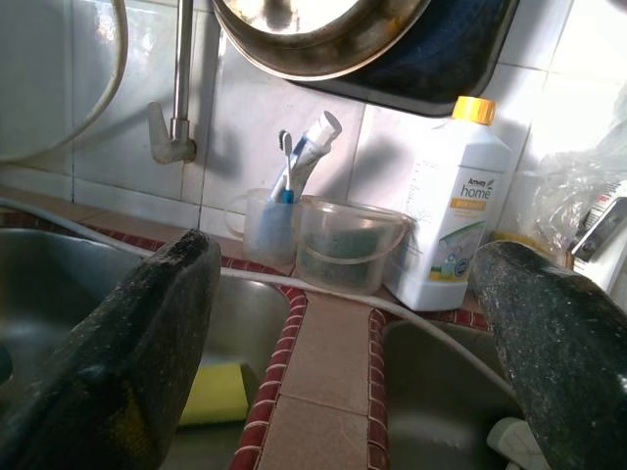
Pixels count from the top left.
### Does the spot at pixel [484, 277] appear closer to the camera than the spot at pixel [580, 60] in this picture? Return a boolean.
true

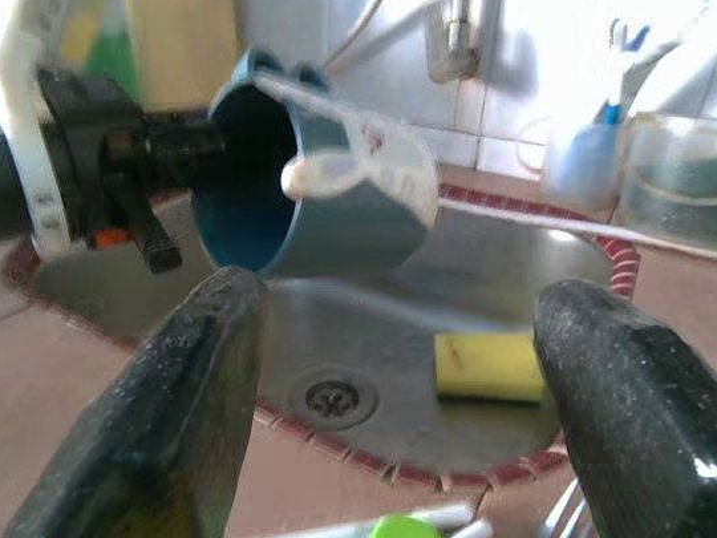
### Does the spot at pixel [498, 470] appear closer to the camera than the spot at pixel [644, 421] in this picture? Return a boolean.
false

